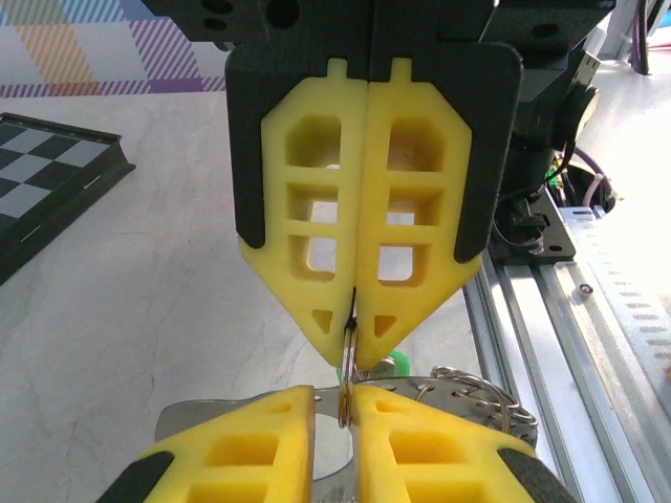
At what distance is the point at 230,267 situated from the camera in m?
0.37

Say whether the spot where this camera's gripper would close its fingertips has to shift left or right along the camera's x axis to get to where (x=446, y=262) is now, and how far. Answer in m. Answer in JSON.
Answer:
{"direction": "right", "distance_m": 0.023}

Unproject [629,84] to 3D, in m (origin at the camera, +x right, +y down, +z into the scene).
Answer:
(0.415, -0.233, 0.564)

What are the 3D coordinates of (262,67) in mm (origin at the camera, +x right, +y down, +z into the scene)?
(-12, -34, 76)

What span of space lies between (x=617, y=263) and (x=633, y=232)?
50 mm

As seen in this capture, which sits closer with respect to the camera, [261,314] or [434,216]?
[434,216]

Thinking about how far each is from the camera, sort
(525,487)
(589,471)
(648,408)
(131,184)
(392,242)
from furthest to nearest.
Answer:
1. (131,184)
2. (648,408)
3. (589,471)
4. (392,242)
5. (525,487)

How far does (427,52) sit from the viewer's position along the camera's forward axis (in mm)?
71

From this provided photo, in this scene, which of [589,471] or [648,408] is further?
[648,408]

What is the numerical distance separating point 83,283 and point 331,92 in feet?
1.20

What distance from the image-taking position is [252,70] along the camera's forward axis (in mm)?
76

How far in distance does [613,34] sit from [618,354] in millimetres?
542

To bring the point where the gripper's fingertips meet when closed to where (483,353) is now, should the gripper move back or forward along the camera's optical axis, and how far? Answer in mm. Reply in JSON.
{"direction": "forward", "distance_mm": 209}

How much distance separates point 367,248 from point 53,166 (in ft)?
1.47

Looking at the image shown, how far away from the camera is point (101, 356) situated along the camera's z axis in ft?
1.02

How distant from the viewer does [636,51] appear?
0.58 meters

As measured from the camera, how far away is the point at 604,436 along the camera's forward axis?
257mm

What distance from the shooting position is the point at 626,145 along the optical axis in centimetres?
46.8

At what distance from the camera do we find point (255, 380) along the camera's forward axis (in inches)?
11.53

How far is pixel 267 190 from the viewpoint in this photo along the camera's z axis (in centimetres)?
8.4

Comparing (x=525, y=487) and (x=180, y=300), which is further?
(x=180, y=300)

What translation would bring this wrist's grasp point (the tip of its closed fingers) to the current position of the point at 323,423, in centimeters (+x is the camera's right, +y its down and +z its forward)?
(-0.5, 7.8, 17.8)

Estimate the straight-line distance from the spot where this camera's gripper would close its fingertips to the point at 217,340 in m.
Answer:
0.24

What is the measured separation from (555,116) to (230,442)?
0.33m

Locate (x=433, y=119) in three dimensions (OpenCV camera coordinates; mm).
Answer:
(19, -24, 75)

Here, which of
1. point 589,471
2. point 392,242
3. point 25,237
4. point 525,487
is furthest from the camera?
point 25,237

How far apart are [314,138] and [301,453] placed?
61 mm
